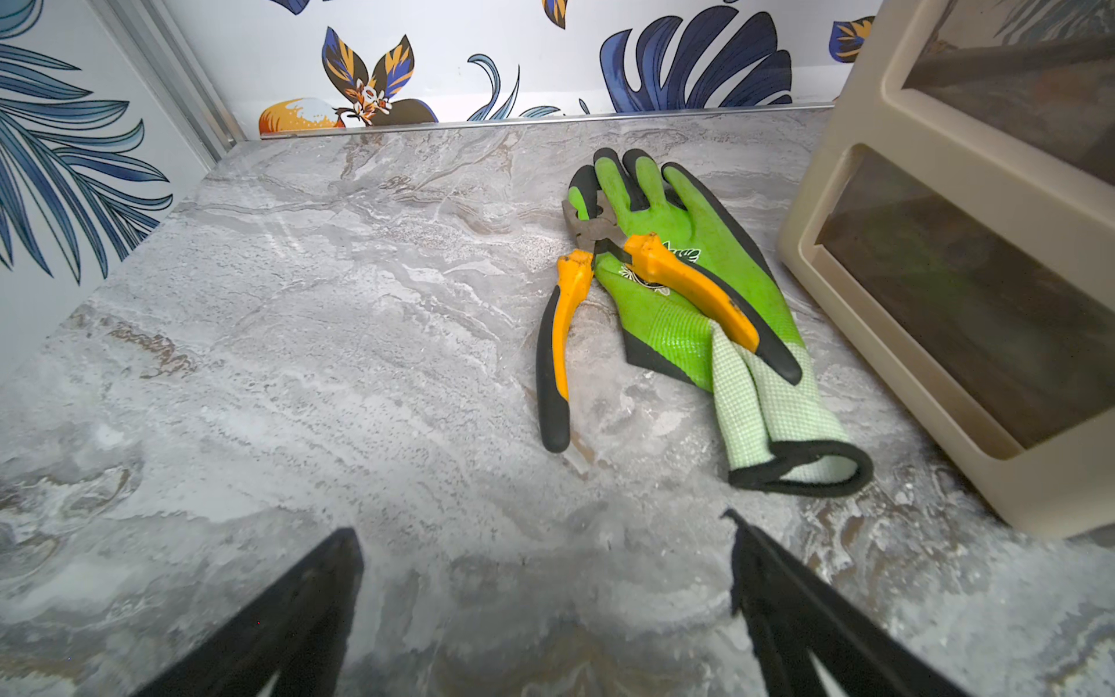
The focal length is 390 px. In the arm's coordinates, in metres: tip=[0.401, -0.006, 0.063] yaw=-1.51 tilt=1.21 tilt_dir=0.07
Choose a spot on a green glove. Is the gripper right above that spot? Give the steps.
Green glove: at (791, 453)
Spot straight below the gripper: (553, 596)
Error right in the image ≈ 0.087 m
Error up in the image ≈ 0.037 m
Image right, in the arm's axes = (cos(yaw), sin(yaw)) = (cos(-1.51), sin(-1.51)) = (0.061, -0.998)
Image up, in the arm's axes = (-sin(yaw), cos(yaw)) = (0.998, 0.061)
Move = error right × image right + error up × image up = 0.087 × (0.061, -0.998) + 0.037 × (0.998, 0.061) = (0.042, -0.085) m
Target = tip + move = (0.401, -0.006) + (0.042, -0.085) = (0.443, -0.091) m
Distance to move = √(0.042² + (-0.085)²) = 0.095 m
Lined up (within 0.02 m)? 0.095 ≥ 0.02, so no
